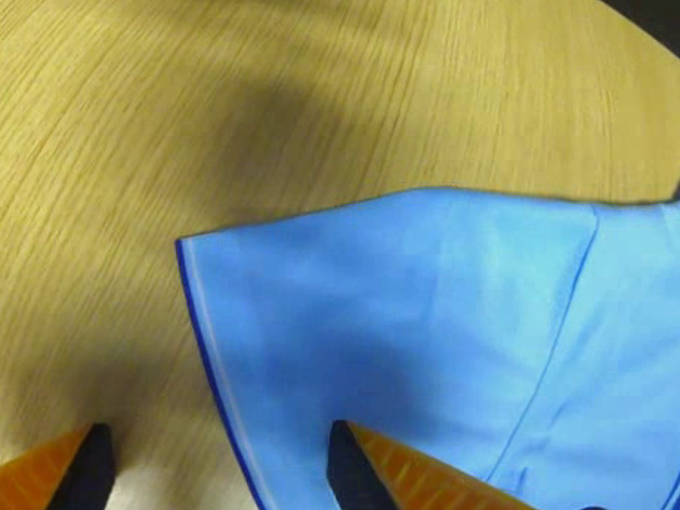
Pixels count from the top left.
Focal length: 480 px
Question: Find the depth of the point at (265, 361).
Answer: 14 cm

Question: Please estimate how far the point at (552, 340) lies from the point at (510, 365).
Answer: 2 cm

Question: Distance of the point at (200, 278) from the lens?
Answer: 14 cm

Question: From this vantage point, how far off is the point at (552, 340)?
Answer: 18 cm

